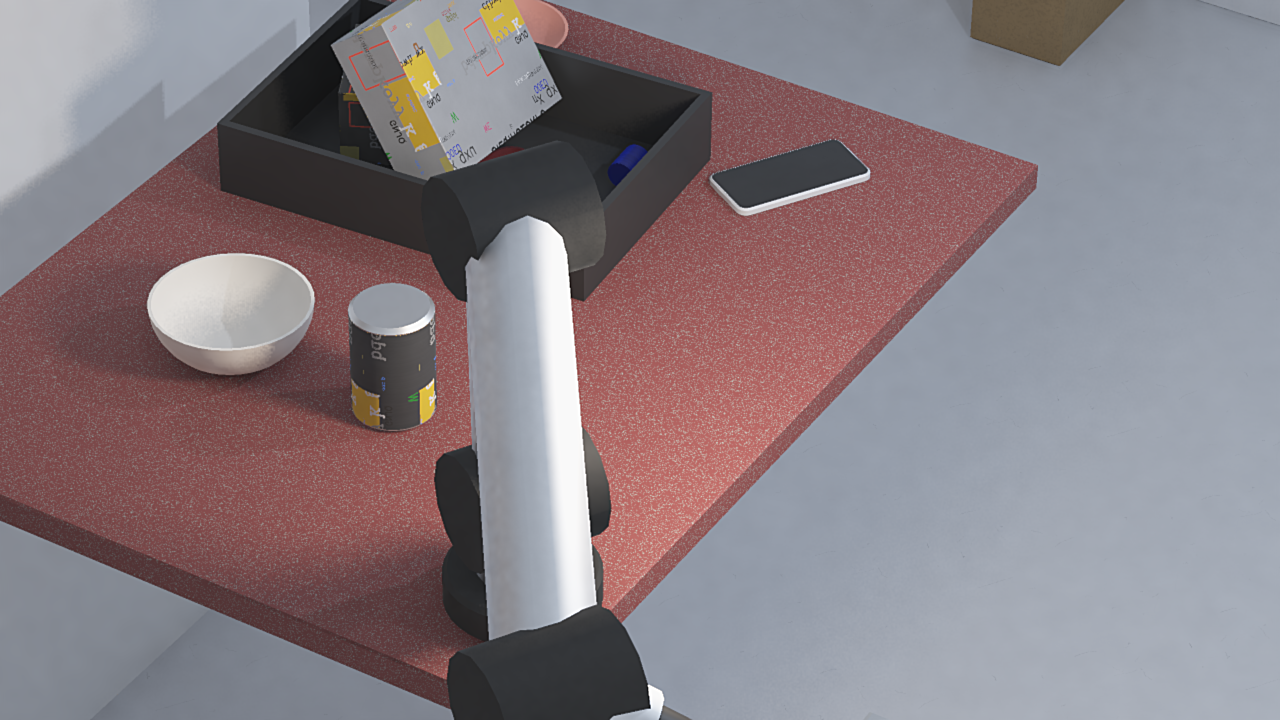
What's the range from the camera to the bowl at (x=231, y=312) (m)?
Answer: about 3.75 m
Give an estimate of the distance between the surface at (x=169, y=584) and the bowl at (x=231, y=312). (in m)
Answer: about 0.35 m
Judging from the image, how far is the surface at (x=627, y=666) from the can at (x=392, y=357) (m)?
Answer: about 0.73 m
